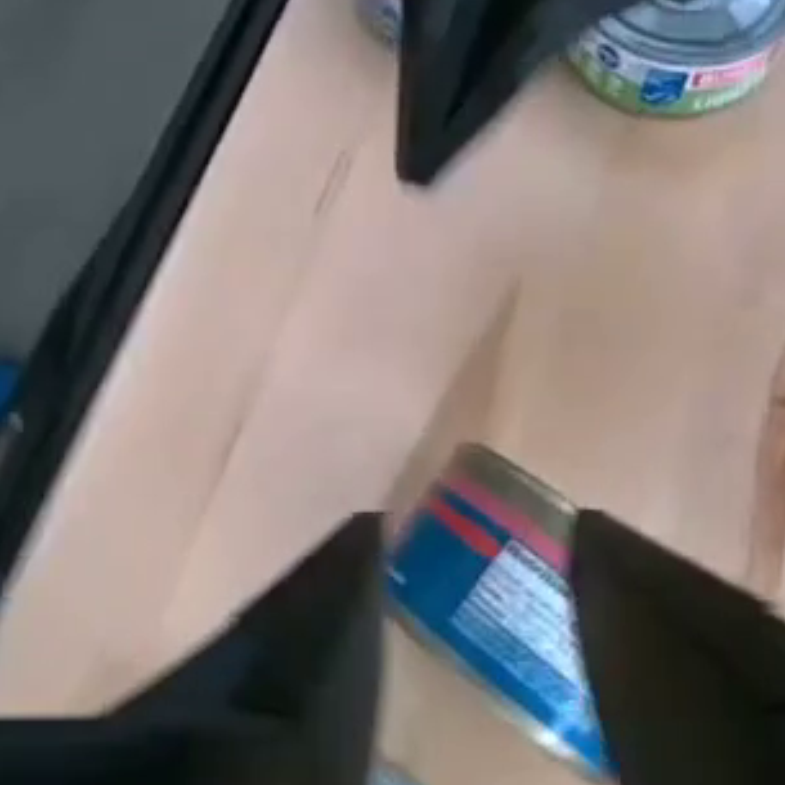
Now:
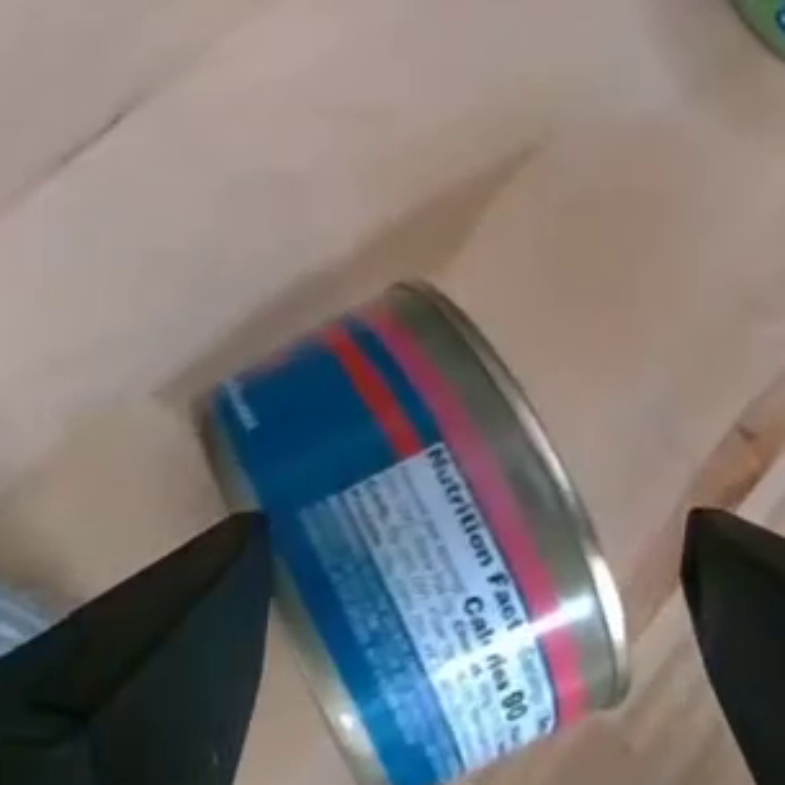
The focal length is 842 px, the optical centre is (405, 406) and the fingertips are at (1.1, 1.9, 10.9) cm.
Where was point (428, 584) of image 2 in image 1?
[544, 627]
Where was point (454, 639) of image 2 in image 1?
[574, 653]
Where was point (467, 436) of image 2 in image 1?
[525, 527]
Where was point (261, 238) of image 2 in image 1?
[363, 447]
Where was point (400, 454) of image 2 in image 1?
[490, 557]
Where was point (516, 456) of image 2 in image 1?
[559, 526]
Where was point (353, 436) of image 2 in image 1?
[460, 560]
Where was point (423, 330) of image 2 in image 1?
[478, 468]
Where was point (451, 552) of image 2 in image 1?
[547, 600]
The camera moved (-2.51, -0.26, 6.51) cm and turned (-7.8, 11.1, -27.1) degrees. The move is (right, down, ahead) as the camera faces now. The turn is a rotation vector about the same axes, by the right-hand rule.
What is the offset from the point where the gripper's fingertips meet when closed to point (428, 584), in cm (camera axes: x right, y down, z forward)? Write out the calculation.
Match in image 1: (544, 627)
Lens distortion: small
With the camera's turn undone = (544, 627) rotated by (7.8, -11.1, 27.1) degrees = (298, 512)
Disparity in x = 298 - 428 = -130 px
Pixels from centre = 298 - 405 = -107 px
Depth = (focal length · move right - pixels from centre · move ahead) / disparity = (842 · (-2.51) - (-107) · 6.51) / (-130) = (-2113.42 - (-696.57)) / (-130) = -1416.85 / (-130) = 10.9 cm
Right of the camera = (x - centre x) · depth / focal length = (428 - 405) · 10.9 / 842 = 0.3 cm
Down from the camera = (y - centre y) · depth / focal length = (584 - 406) · 10.9 / 842 = 2.3 cm
Offset = (right, down, depth) - fingertips = (0.3, 2.3, 10.9) - (1.1, 1.9, 10.9) = (-0.8, 0.4, 0.0) cm
Would closing now pinch that exact spot? yes
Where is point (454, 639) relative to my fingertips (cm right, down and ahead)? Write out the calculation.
Match in image 1: (574, 653)
Lens distortion: small
With the camera's turn undone = (574, 653) rotated by (7.8, -11.1, 27.1) degrees = (312, 545)
Disparity in x = 312 - 454 = -142 px
Pixels from centre = 312 - 405 = -93 px
Depth = (focal length · move right - pixels from centre · move ahead) / disparity = (842 · (-2.51) - (-93) · 6.51) / (-142) = (-2113.42 - (-605.43)) / (-142) = -1507.99 / (-142) = 10.6 cm
Right of the camera = (x - centre x) · depth / focal length = (454 - 405) · 10.6 / 842 = 0.6 cm
Down from the camera = (y - centre y) · depth / focal length = (639 - 406) · 10.6 / 842 = 2.9 cm
Offset = (right, down, depth) - fingertips = (0.6, 2.9, 10.6) - (1.1, 1.9, 10.9) = (-0.5, 1.0, -0.3) cm
Would closing now pinch that exact spot? yes
